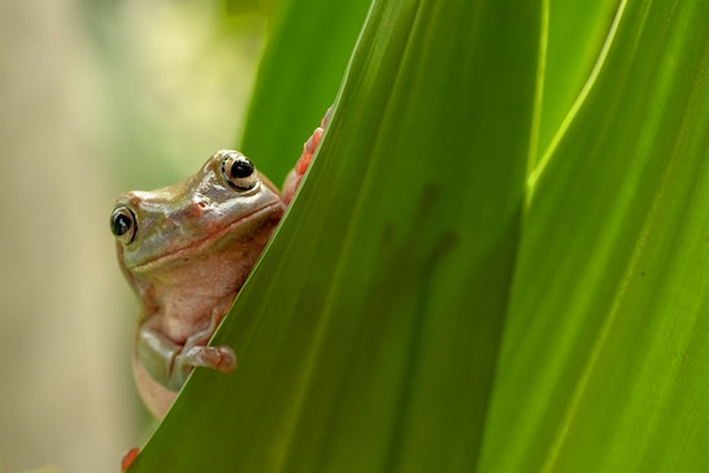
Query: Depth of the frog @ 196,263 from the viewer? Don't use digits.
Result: Twenty centimetres.
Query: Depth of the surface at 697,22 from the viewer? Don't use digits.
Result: Fifteen centimetres.
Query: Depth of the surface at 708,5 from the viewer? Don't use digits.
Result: Fifteen centimetres.
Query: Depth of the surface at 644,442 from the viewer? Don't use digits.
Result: Sixteen centimetres.
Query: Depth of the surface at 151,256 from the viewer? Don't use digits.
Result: Twenty centimetres.
